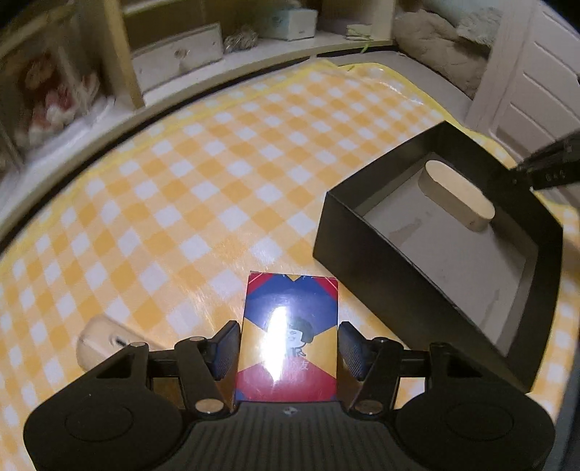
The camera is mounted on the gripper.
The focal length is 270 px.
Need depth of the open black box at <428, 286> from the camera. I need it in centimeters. 12.9
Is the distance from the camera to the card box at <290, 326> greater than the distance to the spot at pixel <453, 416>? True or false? true
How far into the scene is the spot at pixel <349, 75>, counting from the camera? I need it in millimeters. 343
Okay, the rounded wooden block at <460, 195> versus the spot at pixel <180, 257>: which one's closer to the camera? spot at pixel <180, 257>
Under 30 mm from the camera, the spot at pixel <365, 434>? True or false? false
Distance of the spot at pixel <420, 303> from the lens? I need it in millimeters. 141
